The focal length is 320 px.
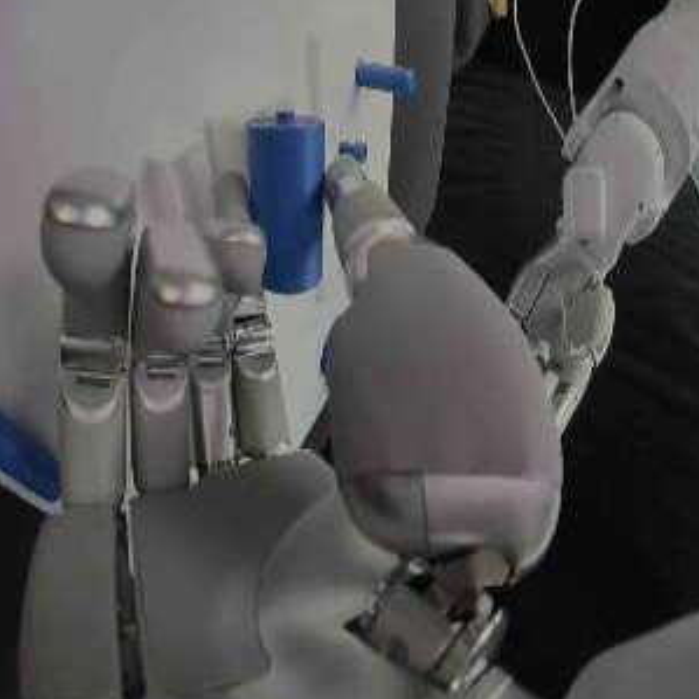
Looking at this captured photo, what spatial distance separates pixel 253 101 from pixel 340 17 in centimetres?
9.7

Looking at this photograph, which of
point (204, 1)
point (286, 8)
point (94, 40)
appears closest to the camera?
point (94, 40)

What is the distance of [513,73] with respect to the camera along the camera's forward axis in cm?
213.1

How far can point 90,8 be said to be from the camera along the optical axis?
0.049 m

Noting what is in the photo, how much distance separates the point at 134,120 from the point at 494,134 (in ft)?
6.715

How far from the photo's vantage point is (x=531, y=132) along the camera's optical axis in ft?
5.435

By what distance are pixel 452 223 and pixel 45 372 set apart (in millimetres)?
1369

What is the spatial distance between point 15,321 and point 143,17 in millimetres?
99

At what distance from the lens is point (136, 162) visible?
89 millimetres

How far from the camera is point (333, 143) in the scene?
7.92 inches

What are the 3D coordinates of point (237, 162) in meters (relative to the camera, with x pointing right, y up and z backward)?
(-0.053, 0.073, -0.134)

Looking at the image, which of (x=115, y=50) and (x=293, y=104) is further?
(x=293, y=104)

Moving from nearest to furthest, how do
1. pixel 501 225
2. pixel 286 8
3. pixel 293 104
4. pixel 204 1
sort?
pixel 204 1 → pixel 286 8 → pixel 293 104 → pixel 501 225

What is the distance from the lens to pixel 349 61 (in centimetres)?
18.7

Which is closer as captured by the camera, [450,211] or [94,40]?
[94,40]

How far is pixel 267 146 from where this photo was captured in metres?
0.109

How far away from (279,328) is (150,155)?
0.148 meters

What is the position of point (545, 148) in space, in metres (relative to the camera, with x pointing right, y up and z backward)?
(1.242, 0.892, -1.573)

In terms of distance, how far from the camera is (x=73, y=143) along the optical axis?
0.212 ft

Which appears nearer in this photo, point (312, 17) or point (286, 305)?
point (312, 17)

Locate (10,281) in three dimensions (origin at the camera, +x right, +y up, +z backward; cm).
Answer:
(-10.7, 1.1, -6.0)

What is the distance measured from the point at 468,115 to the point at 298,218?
6.908 feet

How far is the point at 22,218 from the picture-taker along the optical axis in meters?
0.058
